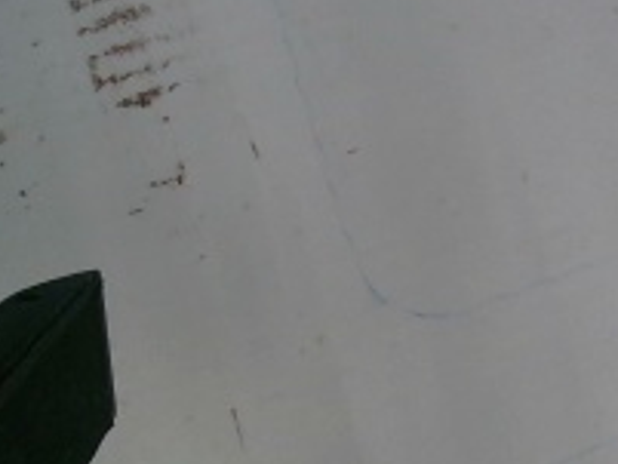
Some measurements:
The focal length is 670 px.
Estimate the distance that separates the spot at pixel (29, 161) and the spot at pixel (182, 364). Answer in millimeters.
95
How far is the spot at pixel (250, 348) from me, looking through this camera in millimeters?
254
dist the spot at pixel (312, 456) to the spot at pixel (164, 318) in millimeters?
77
What's the camera's distance to the spot at pixel (182, 364) in millimeters?
250
Estimate the true distance between the spot at pixel (250, 348) and the spot at pixel (327, 210). Answer in millimeters.
62
What depth would a depth sensor at the camera report for the spot at pixel (164, 318) in millimeters?
252
is the spot at pixel (29, 161) closer than 400 millimeters to the camera
Reply YES or NO.
YES.
